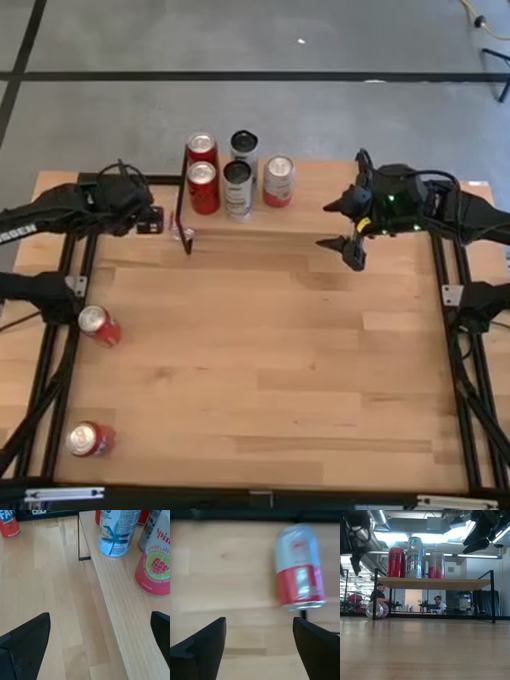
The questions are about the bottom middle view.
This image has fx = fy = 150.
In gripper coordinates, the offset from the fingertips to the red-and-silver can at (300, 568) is 71 millimetres right, 17 millimetres up and 130 millimetres forward.
